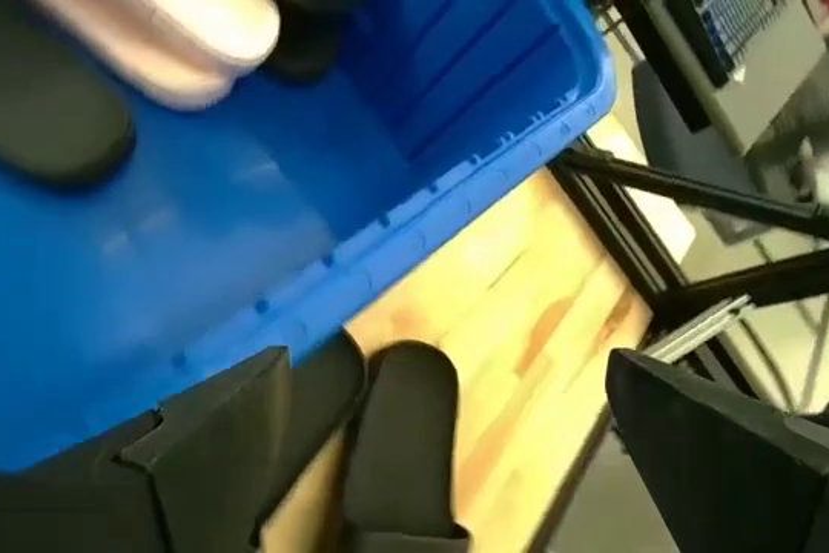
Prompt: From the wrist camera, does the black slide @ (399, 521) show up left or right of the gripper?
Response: Left.

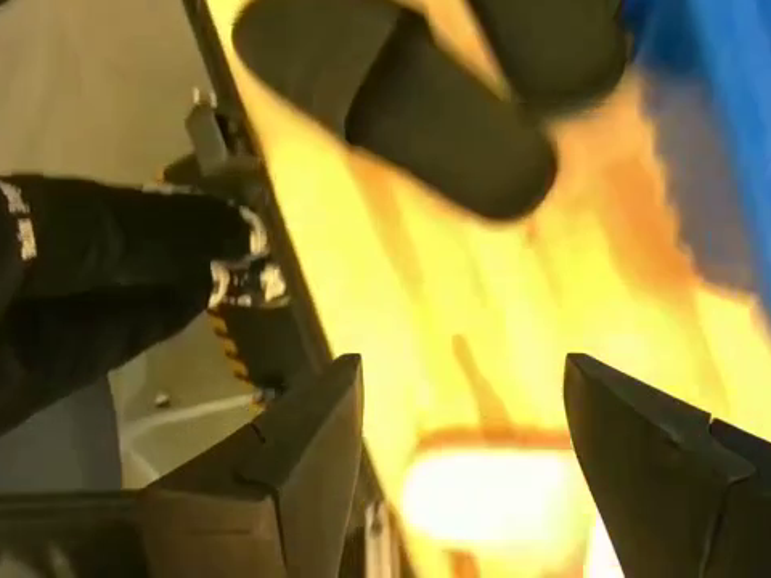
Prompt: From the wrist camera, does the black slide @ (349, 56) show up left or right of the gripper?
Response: Left.

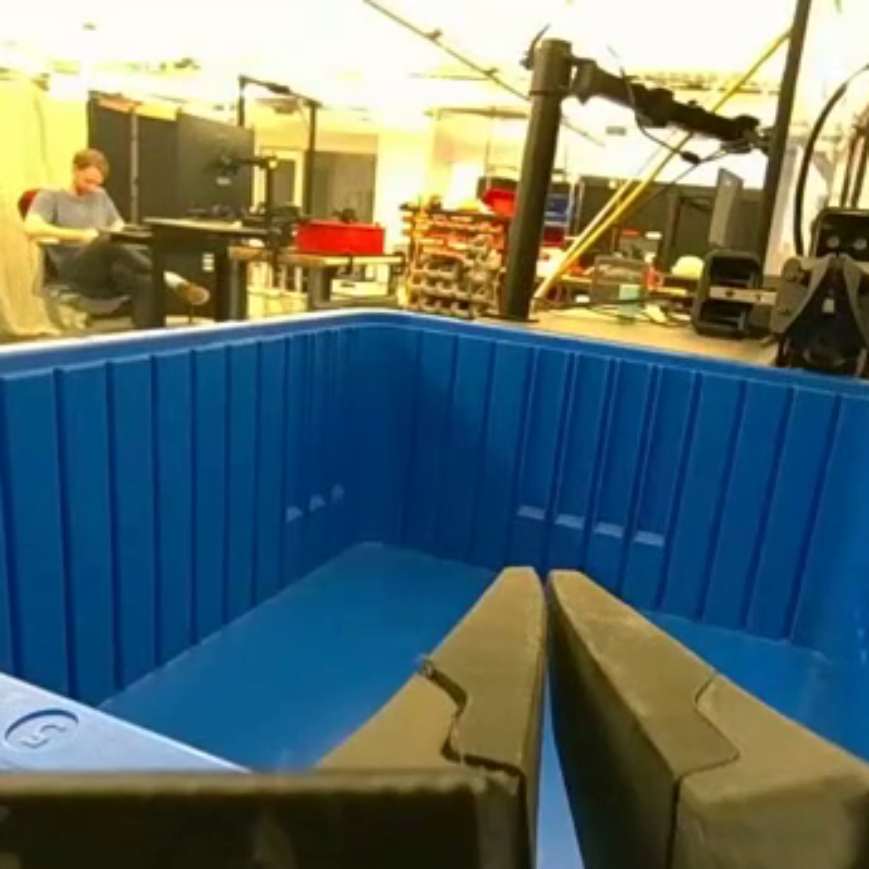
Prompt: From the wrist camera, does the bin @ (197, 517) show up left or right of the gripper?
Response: Left.

